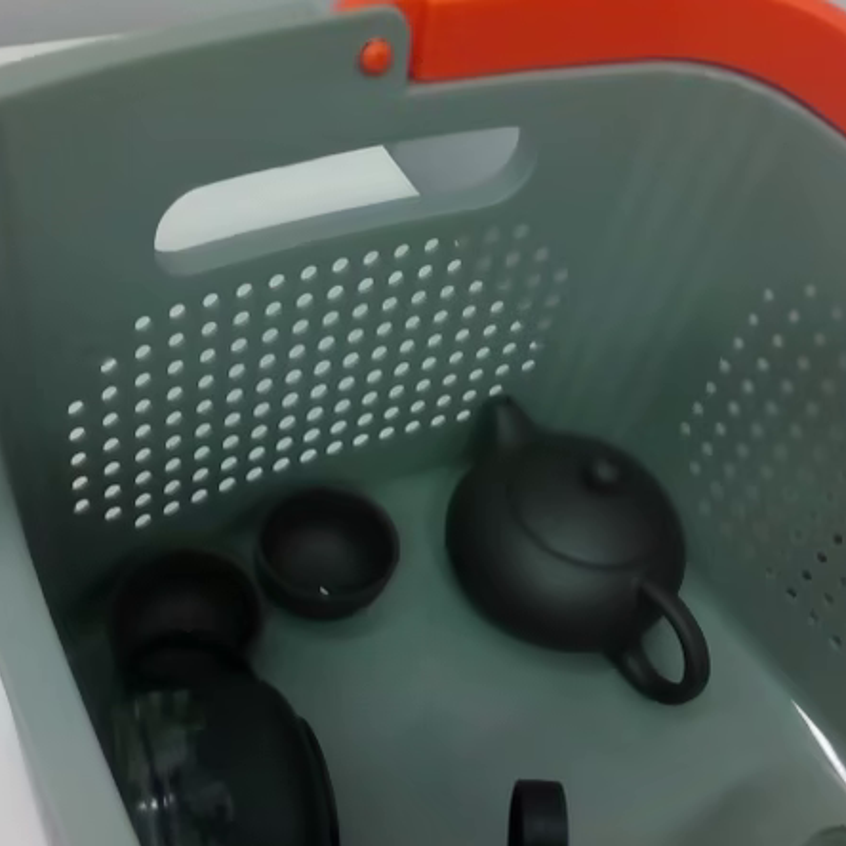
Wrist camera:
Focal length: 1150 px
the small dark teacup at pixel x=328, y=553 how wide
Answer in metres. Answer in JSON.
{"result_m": 0.046}
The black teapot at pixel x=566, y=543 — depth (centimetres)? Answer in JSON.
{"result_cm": 36.8}
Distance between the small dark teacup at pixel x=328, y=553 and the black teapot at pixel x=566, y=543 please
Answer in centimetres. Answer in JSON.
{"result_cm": 8.1}
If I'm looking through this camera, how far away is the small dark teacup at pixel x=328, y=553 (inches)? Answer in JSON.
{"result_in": 15.5}
